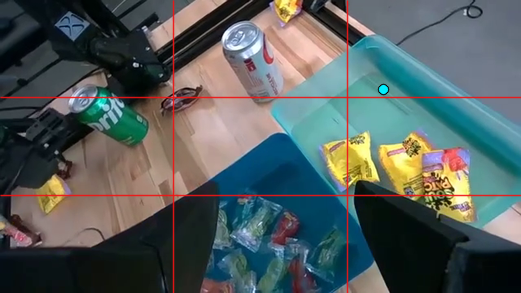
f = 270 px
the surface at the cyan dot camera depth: 39.7 centimeters
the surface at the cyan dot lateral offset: right: 16.6 centimeters
